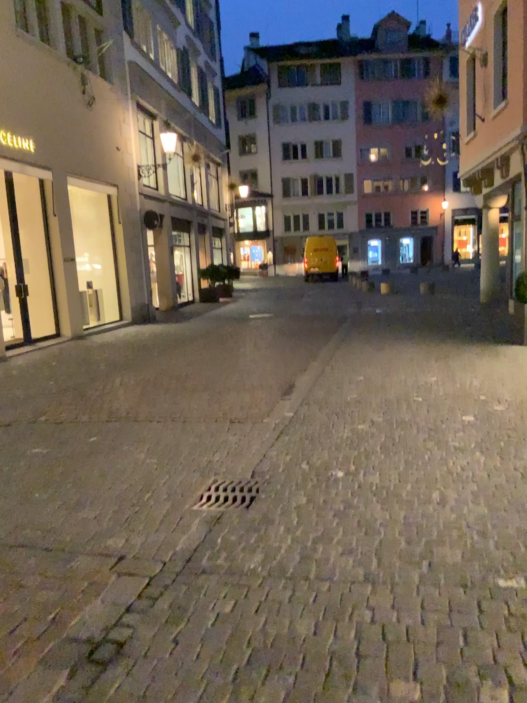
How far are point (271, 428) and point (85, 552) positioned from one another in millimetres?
2244

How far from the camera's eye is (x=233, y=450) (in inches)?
174

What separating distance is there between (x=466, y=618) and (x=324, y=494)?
1349 millimetres

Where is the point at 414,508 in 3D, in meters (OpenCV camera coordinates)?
(0.82, 0.89, 3.15)

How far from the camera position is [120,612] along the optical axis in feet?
7.82

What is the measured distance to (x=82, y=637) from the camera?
2236 millimetres

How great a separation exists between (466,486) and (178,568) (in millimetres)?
1738

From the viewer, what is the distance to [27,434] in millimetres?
4996

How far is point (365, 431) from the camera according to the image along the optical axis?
4625mm

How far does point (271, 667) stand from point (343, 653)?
0.25 m

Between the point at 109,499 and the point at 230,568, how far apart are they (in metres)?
1.18

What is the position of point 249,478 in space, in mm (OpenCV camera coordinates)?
(-83, 881, 3822)

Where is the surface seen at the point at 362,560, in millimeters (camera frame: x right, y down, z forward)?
(454, 983, 2641)

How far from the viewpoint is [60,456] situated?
4.39 meters

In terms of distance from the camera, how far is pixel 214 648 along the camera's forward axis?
2107mm

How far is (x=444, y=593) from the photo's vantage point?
2330 millimetres

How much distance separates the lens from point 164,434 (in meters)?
4.88
